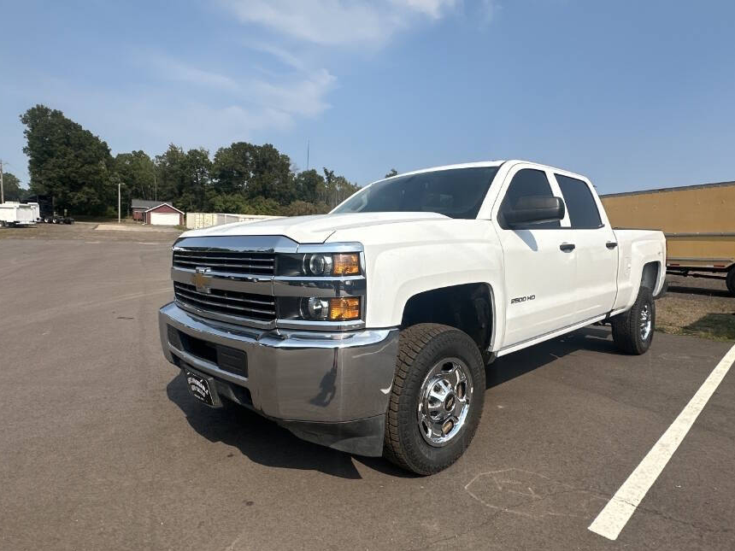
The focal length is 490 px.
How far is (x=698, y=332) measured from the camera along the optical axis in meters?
7.09

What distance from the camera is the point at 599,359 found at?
545 cm

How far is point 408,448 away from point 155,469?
150cm

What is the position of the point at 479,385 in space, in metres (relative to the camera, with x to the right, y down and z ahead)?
(0.69, 0.68, 3.06)

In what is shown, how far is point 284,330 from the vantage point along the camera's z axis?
2.48m

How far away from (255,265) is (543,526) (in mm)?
1945

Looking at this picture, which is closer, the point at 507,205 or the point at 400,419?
the point at 400,419

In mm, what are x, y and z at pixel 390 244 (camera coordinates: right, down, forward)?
(114, -158, 2550)

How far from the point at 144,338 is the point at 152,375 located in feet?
5.42

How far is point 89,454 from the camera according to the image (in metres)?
3.02

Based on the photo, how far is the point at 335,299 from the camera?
2393mm

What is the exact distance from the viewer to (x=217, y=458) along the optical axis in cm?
301

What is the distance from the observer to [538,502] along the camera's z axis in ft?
8.62

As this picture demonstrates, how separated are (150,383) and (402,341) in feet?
9.14

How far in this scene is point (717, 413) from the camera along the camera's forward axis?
3.94 meters

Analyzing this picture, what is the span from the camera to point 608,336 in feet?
21.9

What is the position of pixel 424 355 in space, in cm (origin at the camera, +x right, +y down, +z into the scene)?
(30, 43, 264)

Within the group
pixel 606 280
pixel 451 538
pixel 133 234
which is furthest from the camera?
pixel 133 234

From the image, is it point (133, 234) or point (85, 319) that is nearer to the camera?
point (85, 319)

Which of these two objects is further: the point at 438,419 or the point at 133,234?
the point at 133,234

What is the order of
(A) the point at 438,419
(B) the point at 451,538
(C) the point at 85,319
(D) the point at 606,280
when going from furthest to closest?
(C) the point at 85,319 > (D) the point at 606,280 > (A) the point at 438,419 > (B) the point at 451,538

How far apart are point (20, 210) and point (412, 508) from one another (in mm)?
56372

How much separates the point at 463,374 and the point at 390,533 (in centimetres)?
102
